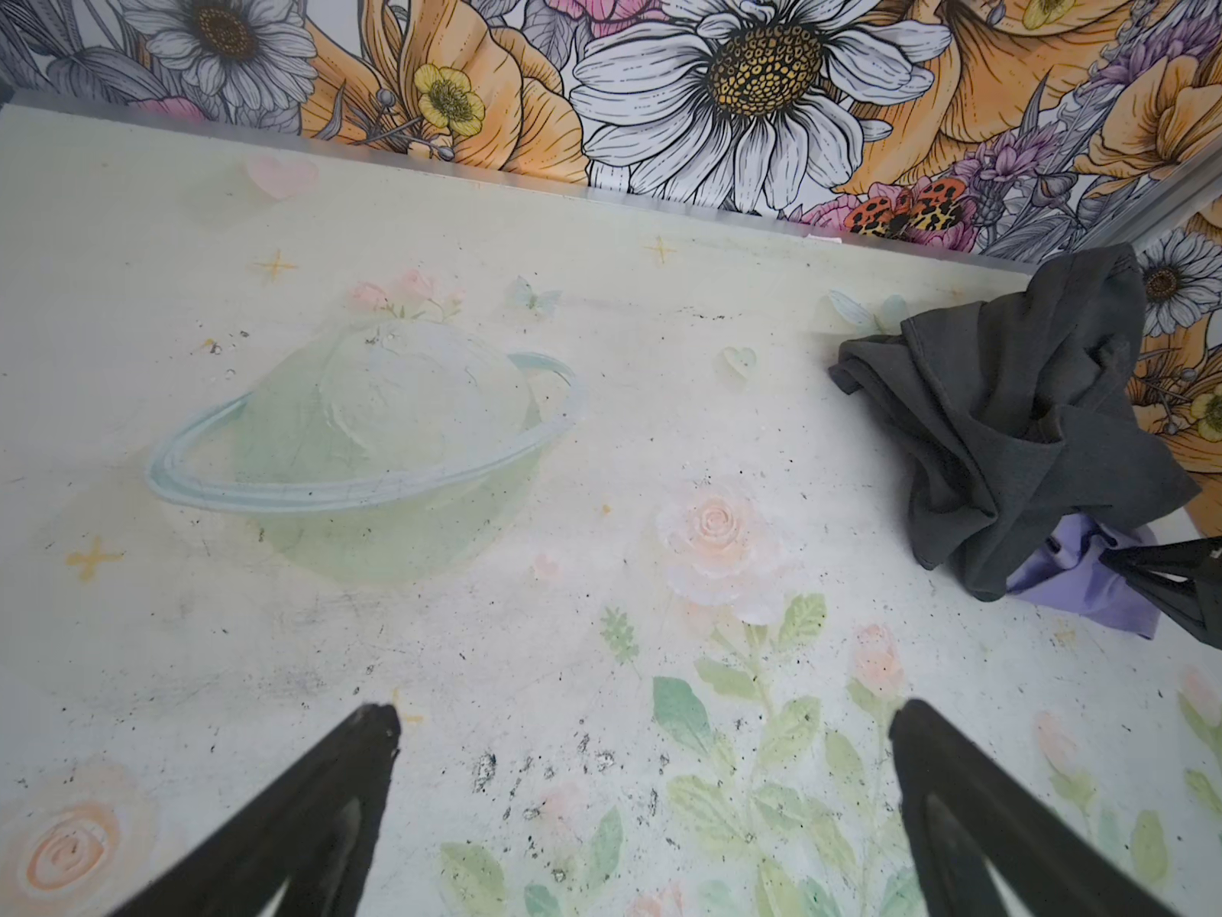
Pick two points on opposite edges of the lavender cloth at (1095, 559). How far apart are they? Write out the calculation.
Physical size ≈ 7.6 cm
Edge pixels: (1078, 614), (1106, 526)
Apparent size = sqrt((1106 - 1078)^2 + (614 - 526)^2) = 92 px
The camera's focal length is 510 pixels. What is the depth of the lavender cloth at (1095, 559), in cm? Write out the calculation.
Depth = focal length * physical size / apparent size = 510 * 7.6 / 92 = 42.1 cm
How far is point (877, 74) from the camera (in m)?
0.490
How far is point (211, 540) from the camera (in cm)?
30.7
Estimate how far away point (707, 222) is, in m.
0.559
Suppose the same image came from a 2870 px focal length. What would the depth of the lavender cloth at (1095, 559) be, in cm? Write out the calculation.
Depth = focal length * physical size / apparent size = 2870 * 7.6 / 92 = 237.1 cm
